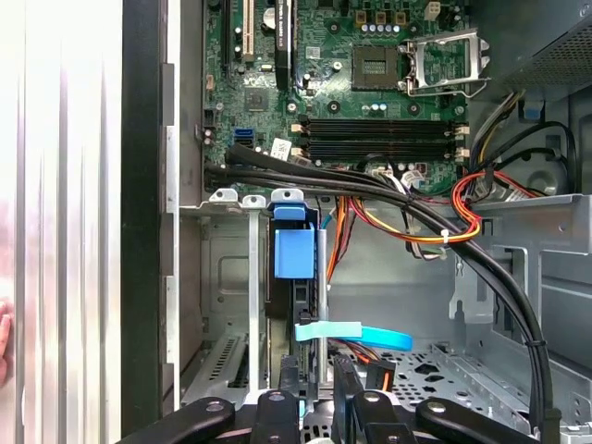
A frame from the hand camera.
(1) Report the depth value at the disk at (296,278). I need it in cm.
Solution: 20.0 cm
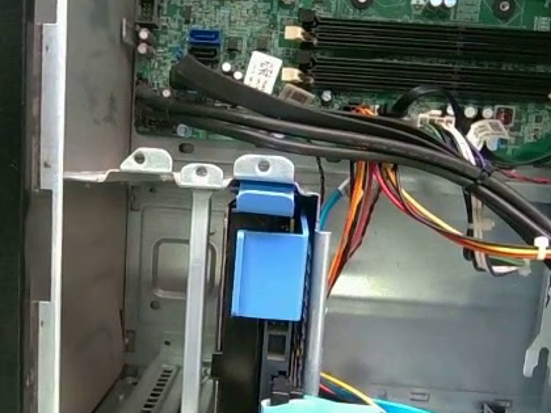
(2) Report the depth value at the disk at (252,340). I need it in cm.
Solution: 15.8 cm
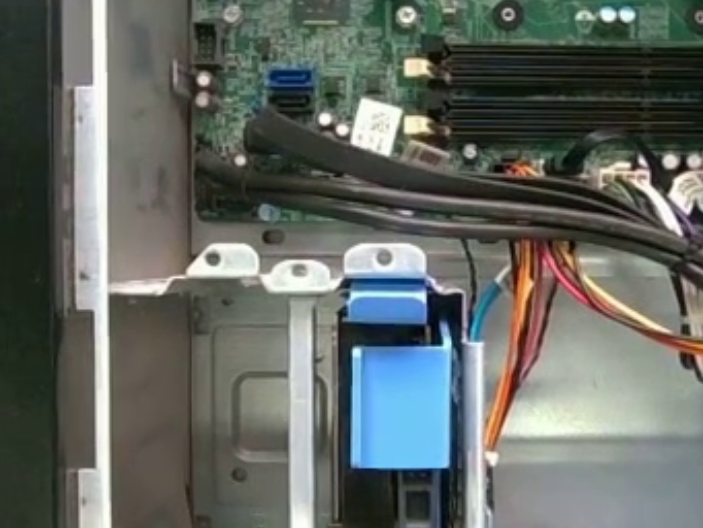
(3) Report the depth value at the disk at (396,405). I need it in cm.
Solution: 17.2 cm
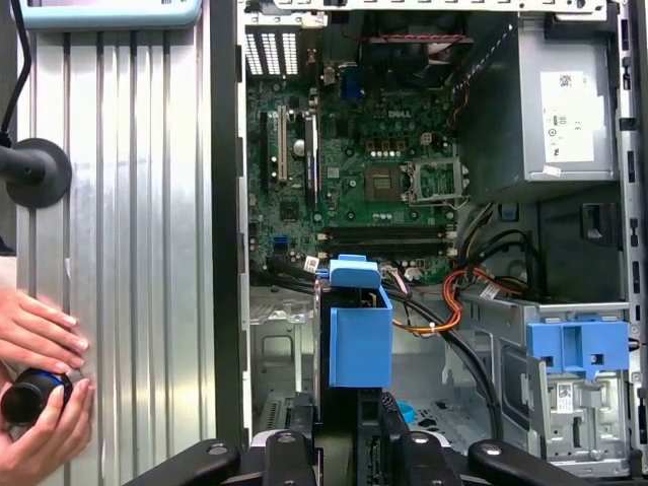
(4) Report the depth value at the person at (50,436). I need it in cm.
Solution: 41.3 cm
